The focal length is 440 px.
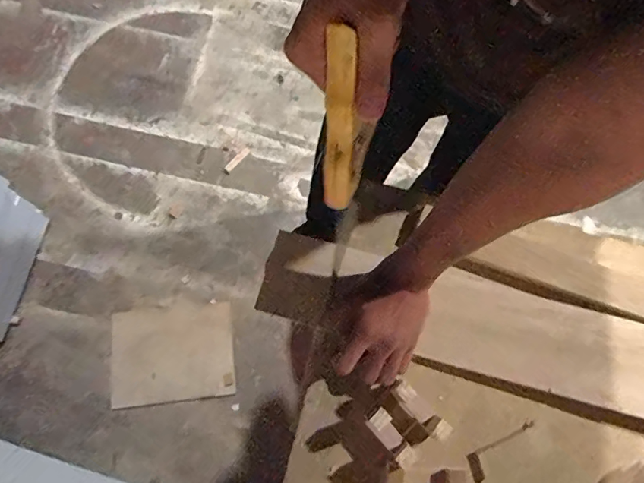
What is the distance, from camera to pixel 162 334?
123.5 cm

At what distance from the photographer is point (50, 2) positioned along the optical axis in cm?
150.7

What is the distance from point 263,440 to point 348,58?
107.6 cm

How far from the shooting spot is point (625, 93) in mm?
235

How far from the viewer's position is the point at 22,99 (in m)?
1.428

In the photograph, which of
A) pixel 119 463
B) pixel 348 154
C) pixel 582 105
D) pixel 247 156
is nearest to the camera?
pixel 582 105

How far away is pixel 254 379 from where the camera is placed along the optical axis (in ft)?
3.933

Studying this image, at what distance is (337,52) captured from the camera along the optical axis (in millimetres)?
274

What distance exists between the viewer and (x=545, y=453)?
47.9 centimetres

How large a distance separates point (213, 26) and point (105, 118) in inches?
18.58

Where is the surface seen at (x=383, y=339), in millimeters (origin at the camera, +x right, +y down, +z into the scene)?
(64, 103, 467)

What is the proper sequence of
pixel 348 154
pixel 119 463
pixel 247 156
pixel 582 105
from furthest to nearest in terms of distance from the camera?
pixel 247 156 > pixel 119 463 > pixel 348 154 > pixel 582 105

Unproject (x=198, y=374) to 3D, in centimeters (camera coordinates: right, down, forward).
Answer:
(-33.3, 36.0, 120.2)

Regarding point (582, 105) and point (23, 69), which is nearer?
point (582, 105)

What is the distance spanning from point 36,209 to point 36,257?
0.144 metres

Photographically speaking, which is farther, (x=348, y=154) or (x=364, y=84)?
(x=348, y=154)

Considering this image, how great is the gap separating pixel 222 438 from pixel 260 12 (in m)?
1.335

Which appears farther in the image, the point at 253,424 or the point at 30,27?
the point at 30,27

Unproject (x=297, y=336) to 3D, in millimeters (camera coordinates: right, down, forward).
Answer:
(-28, 109, 511)

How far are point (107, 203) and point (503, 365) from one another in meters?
1.212

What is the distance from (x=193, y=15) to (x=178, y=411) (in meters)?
1.258

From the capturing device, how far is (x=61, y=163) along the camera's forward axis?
1.367 meters

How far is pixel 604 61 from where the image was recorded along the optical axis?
0.781 ft
